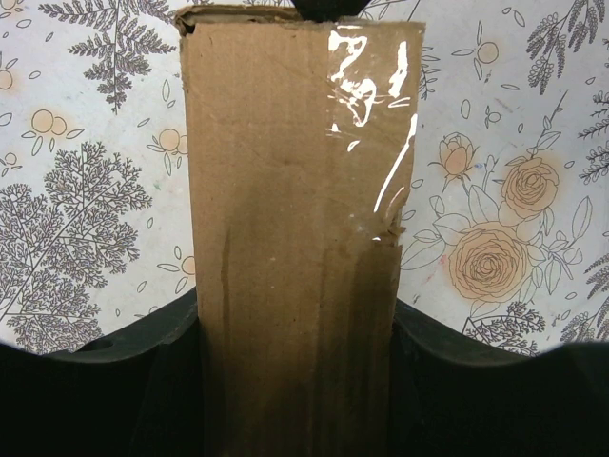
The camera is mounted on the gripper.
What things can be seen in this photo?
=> A brown cardboard box with shiny clear tape, black gripper parts, and a pale surface printed with flowers and leaves.
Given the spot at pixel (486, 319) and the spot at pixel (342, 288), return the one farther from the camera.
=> spot at pixel (486, 319)
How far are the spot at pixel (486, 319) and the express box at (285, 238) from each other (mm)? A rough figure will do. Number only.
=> 150
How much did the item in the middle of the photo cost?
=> I can't tell its price from the photo.
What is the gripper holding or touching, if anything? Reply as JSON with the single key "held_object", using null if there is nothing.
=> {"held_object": "cardboard box"}
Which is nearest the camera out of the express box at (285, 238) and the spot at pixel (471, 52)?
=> express box at (285, 238)
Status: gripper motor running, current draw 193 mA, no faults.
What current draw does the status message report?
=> The status message reports a current draw of 193 mA.
